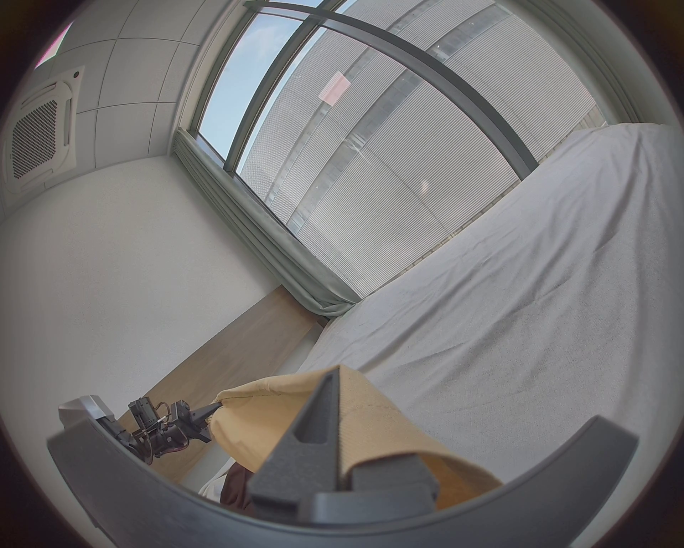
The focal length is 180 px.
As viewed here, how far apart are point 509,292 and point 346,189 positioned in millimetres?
1060

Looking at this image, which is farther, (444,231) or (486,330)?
(444,231)

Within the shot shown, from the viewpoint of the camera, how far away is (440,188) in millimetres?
899

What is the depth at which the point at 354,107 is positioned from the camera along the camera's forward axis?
0.88 m

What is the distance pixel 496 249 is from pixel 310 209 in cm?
116.3

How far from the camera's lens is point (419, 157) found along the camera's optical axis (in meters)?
0.87

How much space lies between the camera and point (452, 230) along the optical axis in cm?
96.0

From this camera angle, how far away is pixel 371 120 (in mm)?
877

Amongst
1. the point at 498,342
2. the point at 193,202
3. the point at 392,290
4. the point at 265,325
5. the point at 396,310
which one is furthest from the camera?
the point at 193,202

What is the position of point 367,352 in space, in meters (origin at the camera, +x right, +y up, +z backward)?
(0.088, -0.268, -0.601)

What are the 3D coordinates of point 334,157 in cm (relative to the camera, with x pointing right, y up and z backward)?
(-4.3, 75.1, -106.4)

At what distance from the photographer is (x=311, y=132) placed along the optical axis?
41.07 inches

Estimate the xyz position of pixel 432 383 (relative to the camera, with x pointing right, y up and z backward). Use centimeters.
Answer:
(17.5, -20.8, -29.9)

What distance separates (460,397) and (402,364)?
0.19 meters

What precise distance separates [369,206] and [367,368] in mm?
935

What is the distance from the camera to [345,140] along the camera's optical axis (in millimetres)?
990

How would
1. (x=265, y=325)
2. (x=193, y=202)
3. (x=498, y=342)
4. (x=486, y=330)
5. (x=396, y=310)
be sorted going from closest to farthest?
(x=498, y=342) → (x=486, y=330) → (x=396, y=310) → (x=265, y=325) → (x=193, y=202)

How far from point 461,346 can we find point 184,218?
1850mm

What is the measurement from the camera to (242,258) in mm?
1355

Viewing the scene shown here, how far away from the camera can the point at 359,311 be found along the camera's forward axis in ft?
3.60

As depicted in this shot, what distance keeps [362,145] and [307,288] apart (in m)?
1.00

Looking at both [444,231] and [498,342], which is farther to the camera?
[444,231]
